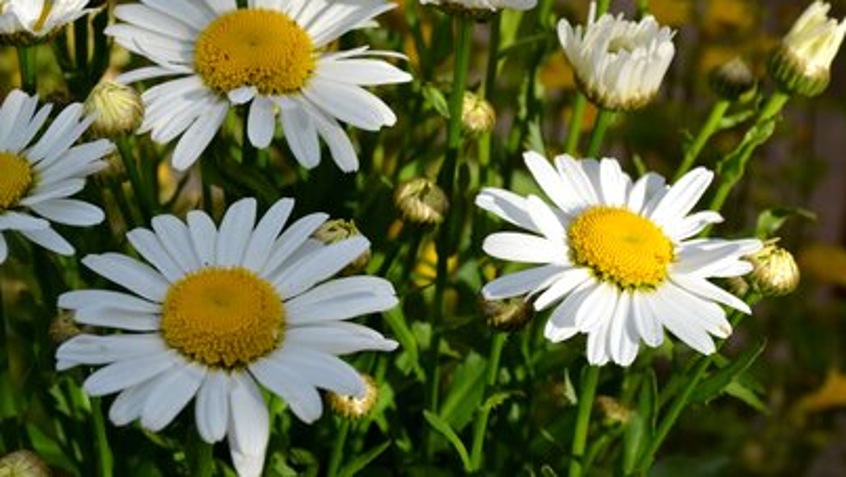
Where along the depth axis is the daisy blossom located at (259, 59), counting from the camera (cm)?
50.7 centimetres

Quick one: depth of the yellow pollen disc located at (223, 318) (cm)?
45.5 centimetres

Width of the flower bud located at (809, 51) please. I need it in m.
0.013 metres

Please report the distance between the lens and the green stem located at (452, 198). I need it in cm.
53.5 centimetres

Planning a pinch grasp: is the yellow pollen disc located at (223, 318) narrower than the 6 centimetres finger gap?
yes

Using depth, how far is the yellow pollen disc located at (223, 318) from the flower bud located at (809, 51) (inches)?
6.7 inches

